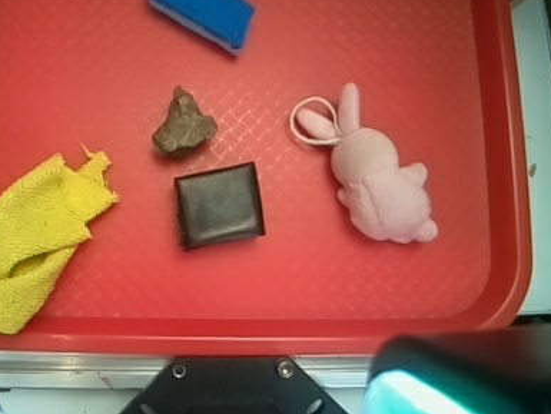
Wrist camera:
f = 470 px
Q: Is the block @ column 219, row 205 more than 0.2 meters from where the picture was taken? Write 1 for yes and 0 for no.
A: 1
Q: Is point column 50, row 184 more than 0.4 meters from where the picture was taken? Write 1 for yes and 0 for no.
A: 0
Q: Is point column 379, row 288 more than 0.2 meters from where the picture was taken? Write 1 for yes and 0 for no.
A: 1
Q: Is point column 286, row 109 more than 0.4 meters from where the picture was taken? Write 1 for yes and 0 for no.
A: 0
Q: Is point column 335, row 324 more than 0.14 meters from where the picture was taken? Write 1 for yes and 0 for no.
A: 1
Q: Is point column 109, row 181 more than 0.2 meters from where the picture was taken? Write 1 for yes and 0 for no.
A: 1
